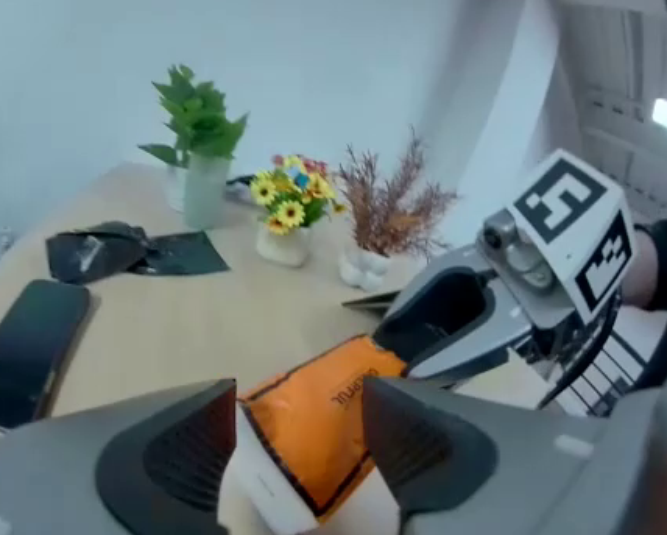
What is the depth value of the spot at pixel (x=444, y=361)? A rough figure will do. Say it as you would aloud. Fifteen centimetres
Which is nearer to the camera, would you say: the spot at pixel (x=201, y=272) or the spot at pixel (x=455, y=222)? The spot at pixel (x=201, y=272)
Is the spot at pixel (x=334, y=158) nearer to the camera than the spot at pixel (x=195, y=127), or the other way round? The spot at pixel (x=195, y=127)
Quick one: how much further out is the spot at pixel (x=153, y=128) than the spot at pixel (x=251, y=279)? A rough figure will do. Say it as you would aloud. Twenty-three centimetres
